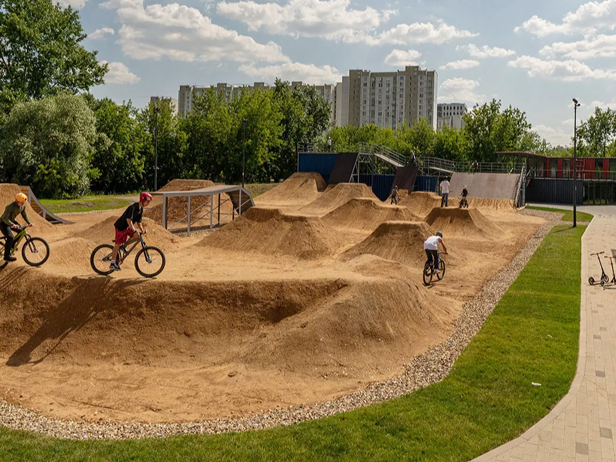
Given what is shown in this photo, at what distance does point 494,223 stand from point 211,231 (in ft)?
61.4

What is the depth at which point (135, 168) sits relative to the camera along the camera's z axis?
67.1m

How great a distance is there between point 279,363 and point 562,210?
42264mm

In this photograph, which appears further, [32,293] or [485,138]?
[485,138]

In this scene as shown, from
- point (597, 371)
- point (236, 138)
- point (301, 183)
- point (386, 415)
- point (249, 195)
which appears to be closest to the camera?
point (386, 415)

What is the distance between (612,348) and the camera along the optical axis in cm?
1200

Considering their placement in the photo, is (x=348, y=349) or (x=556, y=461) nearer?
(x=556, y=461)

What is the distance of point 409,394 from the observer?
9.67 metres

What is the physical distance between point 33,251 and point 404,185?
43317 mm

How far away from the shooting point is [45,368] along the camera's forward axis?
12.4 meters

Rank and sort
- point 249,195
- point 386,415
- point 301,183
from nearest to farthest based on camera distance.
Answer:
point 386,415 → point 249,195 → point 301,183

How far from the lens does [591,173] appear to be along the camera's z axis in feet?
178

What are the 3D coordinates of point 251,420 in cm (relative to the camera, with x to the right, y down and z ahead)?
(-93, 317, 895)

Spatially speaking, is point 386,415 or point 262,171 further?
point 262,171

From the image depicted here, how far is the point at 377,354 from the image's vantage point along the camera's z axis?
1209cm

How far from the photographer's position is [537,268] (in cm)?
2129

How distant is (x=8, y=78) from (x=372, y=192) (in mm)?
37529

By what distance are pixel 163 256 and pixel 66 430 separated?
6.55 m

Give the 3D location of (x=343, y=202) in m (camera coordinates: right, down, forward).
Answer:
(3.44, -2.70, 49.79)

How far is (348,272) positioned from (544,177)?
48.5 m

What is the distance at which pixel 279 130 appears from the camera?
79.4 metres

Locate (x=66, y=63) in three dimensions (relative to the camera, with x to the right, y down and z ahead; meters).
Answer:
(-24.74, -17.25, 56.42)

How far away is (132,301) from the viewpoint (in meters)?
13.6
